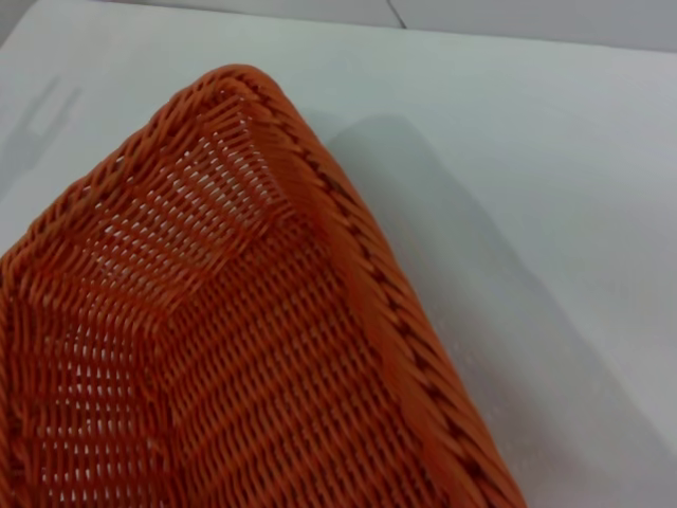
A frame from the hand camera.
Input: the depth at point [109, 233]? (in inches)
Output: 13.6
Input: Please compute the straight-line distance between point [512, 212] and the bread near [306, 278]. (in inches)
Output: Not visible.
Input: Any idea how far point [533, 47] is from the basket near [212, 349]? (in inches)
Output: 9.5
